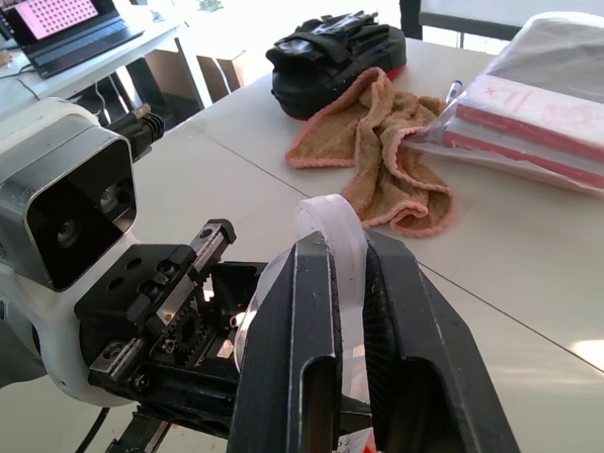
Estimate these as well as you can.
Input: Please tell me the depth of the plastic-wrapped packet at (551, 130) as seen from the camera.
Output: 37.1 centimetres
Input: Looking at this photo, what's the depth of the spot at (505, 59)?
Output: 46.7 centimetres
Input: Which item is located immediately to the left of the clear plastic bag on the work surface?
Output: A brown cloth with pinkish edging lies immediately to the left of the plastic bag.
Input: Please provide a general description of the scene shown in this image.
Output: A black gripper holds a whitish, translucent item above a pale work surface, with another robotic arm carrying a camera visible on the left. Behind them are a cloth, a dark padded object and a clear plastic bag with red and white contents. A laptop rests on a separate table in the upper left.
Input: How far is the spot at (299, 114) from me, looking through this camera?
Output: 59.0 centimetres
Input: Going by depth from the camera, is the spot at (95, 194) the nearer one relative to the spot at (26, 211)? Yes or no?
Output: no
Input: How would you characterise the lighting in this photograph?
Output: The scene is brightly lit, with strong light producing highlights on the pale surface.
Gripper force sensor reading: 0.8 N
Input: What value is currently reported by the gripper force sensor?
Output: The gripper force sensor reports 0.8 N.
